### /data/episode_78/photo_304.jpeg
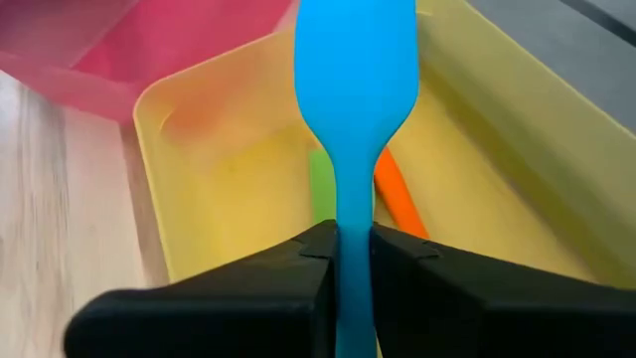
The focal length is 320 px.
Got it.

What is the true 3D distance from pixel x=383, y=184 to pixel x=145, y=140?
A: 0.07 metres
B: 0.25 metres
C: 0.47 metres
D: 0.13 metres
D
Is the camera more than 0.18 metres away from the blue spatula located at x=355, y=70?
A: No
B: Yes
A
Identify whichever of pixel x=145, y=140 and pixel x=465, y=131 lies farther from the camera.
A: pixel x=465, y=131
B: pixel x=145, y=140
A
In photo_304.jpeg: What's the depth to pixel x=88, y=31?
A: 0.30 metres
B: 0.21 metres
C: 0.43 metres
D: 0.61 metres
A
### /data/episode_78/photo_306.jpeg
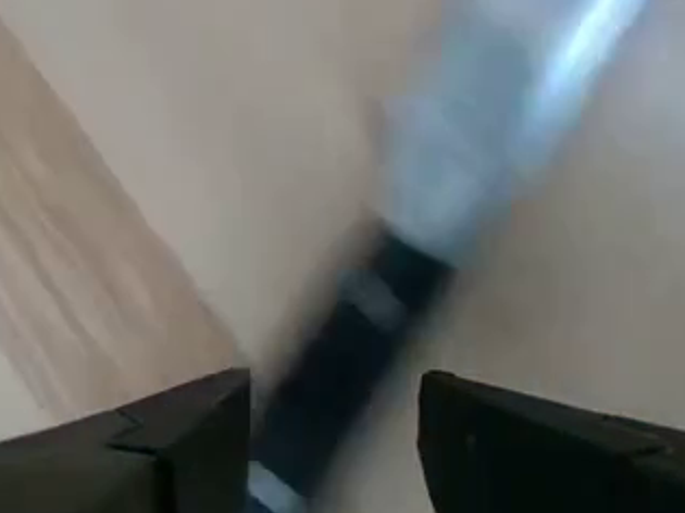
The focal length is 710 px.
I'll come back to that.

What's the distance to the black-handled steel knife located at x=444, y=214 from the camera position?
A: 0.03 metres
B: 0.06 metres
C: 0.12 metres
C
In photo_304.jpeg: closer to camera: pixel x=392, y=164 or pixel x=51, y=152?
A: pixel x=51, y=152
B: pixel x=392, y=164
B
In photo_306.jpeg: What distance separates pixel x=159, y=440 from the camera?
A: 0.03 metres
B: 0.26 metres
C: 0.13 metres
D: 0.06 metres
D
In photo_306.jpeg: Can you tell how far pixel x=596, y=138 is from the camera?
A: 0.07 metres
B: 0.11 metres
B
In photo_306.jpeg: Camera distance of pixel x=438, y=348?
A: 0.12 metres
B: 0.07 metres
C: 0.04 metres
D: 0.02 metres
A
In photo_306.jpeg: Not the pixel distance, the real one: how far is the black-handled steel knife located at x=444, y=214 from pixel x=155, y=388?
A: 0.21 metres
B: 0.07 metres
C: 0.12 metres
B
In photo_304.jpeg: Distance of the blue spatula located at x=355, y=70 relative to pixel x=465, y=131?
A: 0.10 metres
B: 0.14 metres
B
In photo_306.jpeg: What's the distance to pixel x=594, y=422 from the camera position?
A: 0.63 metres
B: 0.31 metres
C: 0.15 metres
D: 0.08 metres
D
